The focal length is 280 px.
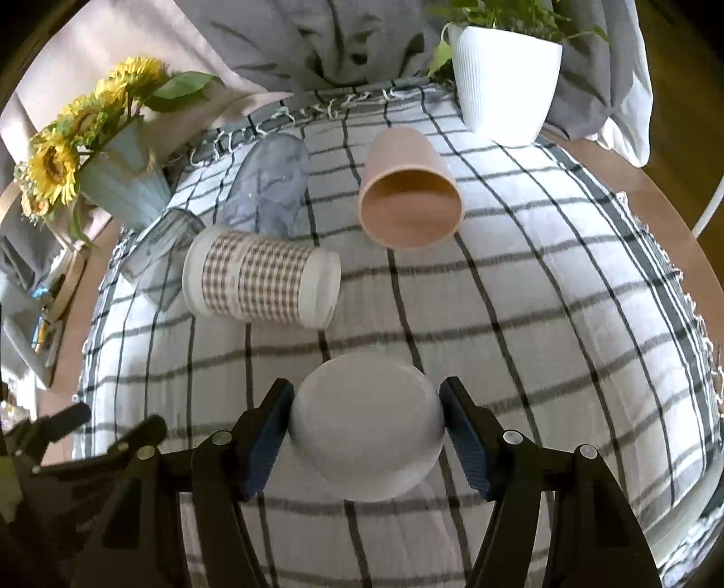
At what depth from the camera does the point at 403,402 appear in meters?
0.094

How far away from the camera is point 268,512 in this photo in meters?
0.136

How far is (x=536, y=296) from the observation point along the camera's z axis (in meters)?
0.174

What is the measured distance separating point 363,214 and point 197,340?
17.0 cm

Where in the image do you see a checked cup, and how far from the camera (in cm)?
(262,276), 15.4 cm

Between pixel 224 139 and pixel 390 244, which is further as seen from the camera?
pixel 224 139

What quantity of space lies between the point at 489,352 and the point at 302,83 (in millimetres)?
474

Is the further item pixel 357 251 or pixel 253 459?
pixel 357 251

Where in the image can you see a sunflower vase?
(118, 180)

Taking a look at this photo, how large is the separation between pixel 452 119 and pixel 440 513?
0.439m

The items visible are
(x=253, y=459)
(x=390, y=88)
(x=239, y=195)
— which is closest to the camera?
(x=253, y=459)

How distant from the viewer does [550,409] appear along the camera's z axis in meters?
0.137

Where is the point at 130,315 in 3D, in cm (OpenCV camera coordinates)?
(-27.1, 0.5, 23.9)

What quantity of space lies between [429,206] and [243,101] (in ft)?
1.428

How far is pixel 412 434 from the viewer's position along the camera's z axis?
8.8 centimetres

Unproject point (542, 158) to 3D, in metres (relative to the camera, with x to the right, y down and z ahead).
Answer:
(0.212, -0.181, 0.249)

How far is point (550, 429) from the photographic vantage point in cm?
13.1

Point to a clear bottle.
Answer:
(271,185)

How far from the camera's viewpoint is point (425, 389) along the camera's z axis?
9.7 cm

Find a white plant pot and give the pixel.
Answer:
[506,81]

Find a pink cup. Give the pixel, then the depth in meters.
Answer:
[407, 194], 0.203 meters

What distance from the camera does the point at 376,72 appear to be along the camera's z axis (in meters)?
0.327

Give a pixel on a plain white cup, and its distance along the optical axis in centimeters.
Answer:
(366, 425), 8.9 centimeters
